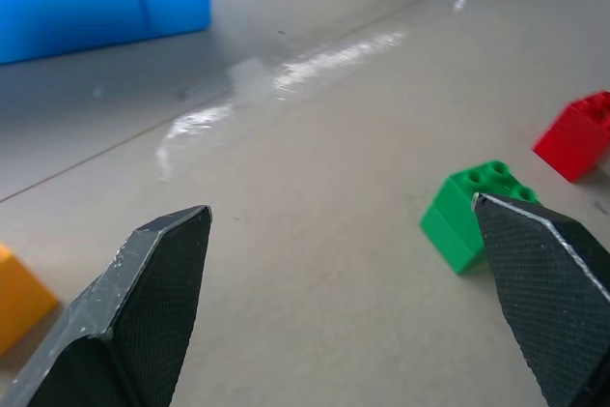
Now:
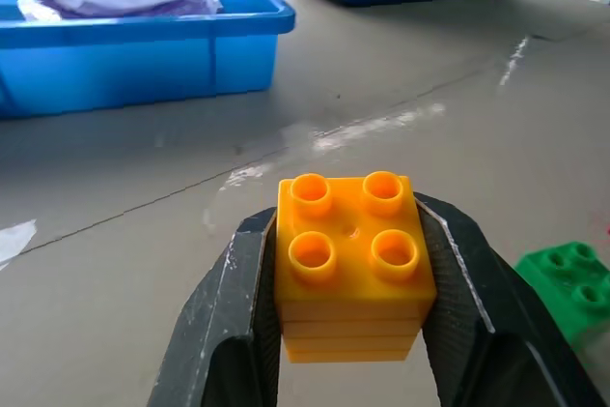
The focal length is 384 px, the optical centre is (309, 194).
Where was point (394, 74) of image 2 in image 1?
[340, 4]
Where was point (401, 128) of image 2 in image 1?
[346, 60]
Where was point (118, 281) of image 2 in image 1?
[72, 234]
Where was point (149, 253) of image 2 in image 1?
[100, 205]
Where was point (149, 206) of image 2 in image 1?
[95, 160]
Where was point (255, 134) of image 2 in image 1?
[198, 78]
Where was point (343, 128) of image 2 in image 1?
[288, 64]
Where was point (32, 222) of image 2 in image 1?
out of view
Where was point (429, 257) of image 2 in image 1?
on the gripper
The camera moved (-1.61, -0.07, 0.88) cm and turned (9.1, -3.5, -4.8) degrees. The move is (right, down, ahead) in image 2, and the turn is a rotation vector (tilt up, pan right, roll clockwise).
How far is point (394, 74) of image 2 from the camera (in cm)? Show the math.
Match in image 1: (340, 4)
Lens distortion: small
Without the rotation = (340, 4) rotated by (-9.1, 3.5, 4.8) degrees = (374, 78)
Shift in x = 374 − 394 = -20 px
Pixels from centre = 374 − 309 = 65 px
Depth = (focal length × move right − pixels from centre × move ahead) ÷ shift = (384 × (-1.61) − 65 × 0.88) ÷ (-20) = (-618.24 − 57.2) ÷ (-20) = -675.44 ÷ (-20) = 33.8 cm
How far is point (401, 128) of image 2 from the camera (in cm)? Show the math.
Match in image 1: (346, 60)
Lens distortion: small
Without the rotation = (346, 60) rotated by (-9.1, 3.5, 4.8) degrees = (376, 129)
Shift in x = 376 − 401 = -25 px
Pixels from centre = 376 − 309 = 67 px
Depth = (focal length × move right − pixels from centre × move ahead) ÷ shift = (384 × (-1.61) − 67 × 0.88) ÷ (-25) = (-618.24 − 58.96) ÷ (-25) = -677.2 ÷ (-25) = 27.1 cm
